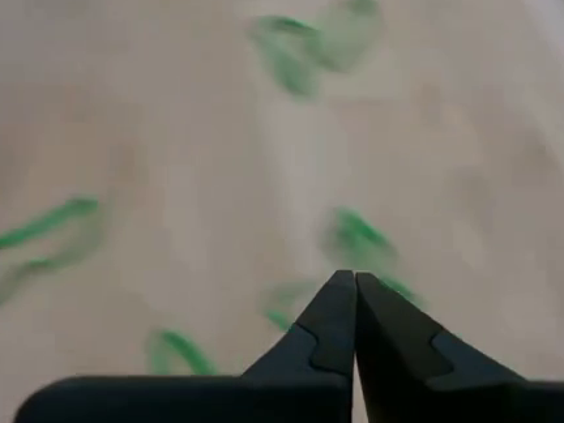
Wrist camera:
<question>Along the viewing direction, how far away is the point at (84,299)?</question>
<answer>21.5 centimeters</answer>
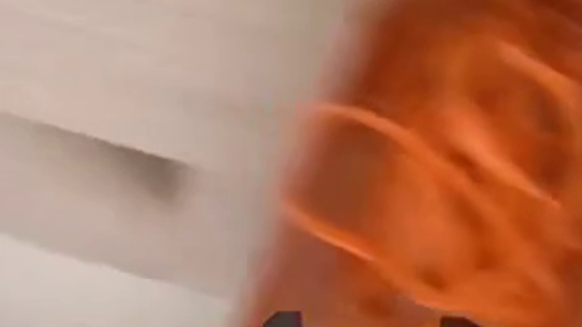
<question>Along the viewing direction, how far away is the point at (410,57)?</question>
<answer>17.9 centimeters</answer>
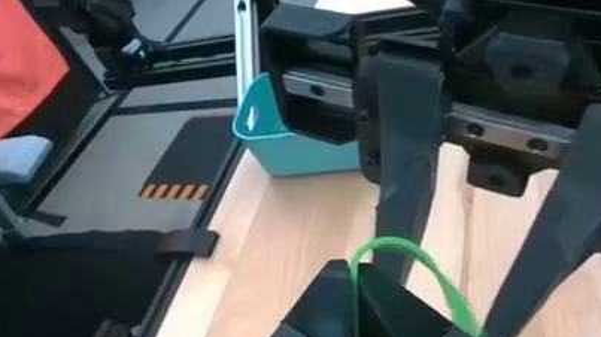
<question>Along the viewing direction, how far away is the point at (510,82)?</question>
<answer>14.7 centimeters</answer>
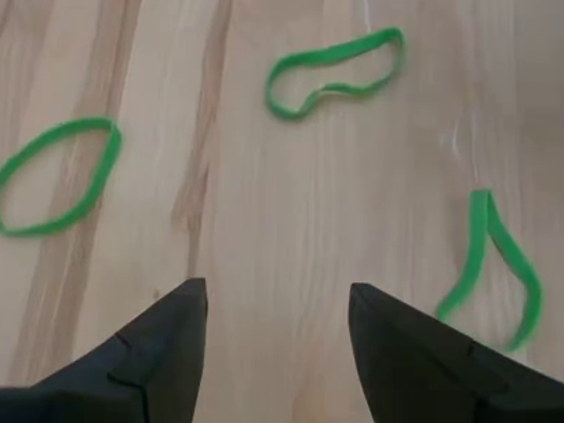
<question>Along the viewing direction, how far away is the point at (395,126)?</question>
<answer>21.3 centimeters</answer>
